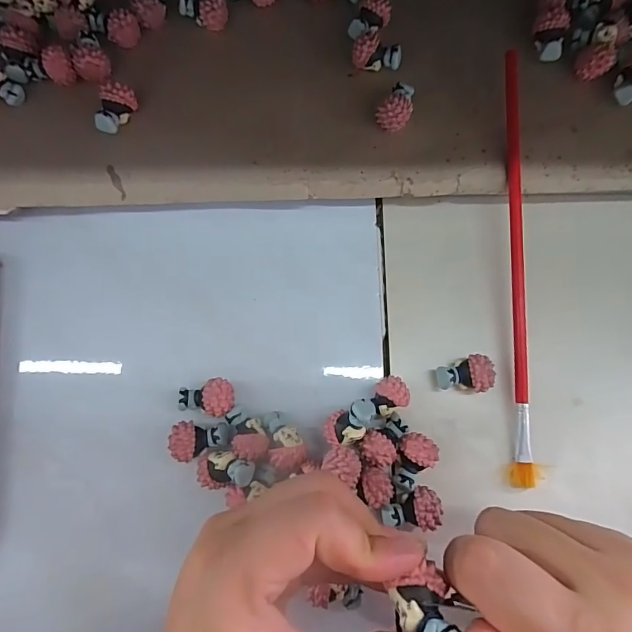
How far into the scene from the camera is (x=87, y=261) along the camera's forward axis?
9.77 inches

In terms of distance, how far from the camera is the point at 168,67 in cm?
25.9

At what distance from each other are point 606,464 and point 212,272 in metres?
0.25

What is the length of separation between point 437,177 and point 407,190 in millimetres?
18

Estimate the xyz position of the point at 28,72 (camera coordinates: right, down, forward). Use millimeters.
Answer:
(-172, -146, 245)

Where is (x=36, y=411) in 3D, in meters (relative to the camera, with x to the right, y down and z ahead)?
(-0.156, 0.053, 0.228)

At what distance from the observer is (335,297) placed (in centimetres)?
24.2

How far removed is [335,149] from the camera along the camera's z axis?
0.803 feet

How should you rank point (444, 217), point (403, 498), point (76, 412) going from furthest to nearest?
point (444, 217) → point (76, 412) → point (403, 498)

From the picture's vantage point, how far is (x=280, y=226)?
24.9 cm

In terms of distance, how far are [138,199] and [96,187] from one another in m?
0.02

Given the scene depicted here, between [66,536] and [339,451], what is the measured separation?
0.492ft

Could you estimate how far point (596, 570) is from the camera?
0.13 metres

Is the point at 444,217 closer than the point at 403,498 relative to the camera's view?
No

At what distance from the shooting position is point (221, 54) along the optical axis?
0.26 metres

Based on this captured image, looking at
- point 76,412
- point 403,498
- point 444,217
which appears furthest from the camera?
point 444,217

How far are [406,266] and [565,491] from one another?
5.88 inches

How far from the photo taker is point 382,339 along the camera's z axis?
0.24 metres

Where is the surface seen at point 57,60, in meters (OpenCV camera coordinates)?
(-0.150, -0.149, 0.238)

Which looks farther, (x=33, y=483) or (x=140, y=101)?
(x=140, y=101)

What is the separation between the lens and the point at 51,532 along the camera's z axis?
21.3 centimetres

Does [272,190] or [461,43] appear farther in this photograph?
[461,43]

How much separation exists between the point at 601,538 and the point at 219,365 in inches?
7.28
